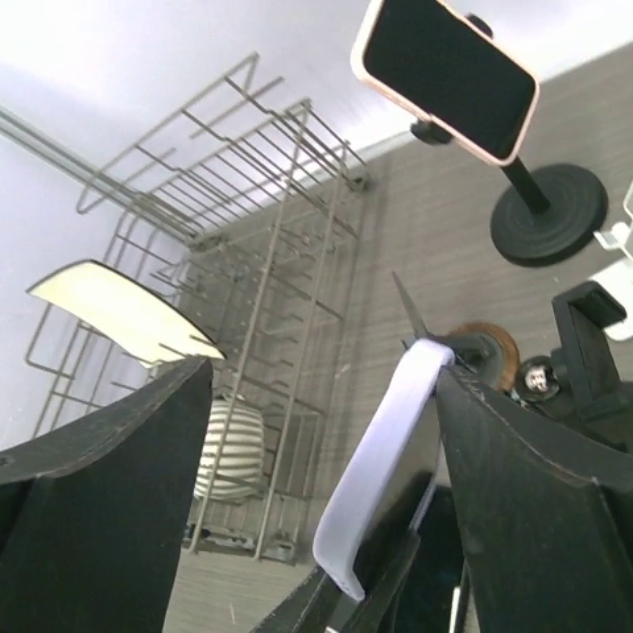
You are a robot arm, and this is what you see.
Relative to the jaws, the side-to-side position of the black stand @ (554, 207) is twenty-one centimetres right.
Straight-line range from the fingertips to the phone @ (418, 52): twenty-nine centimetres.
